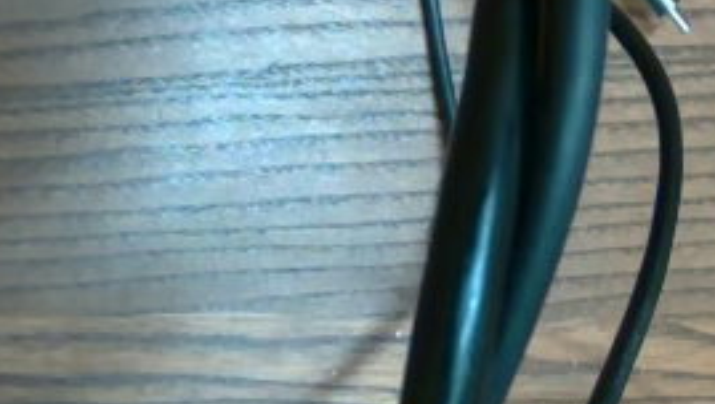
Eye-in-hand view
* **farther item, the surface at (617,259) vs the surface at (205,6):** The surface at (617,259)
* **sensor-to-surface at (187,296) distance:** 20.8 cm
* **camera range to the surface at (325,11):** 21.3 cm
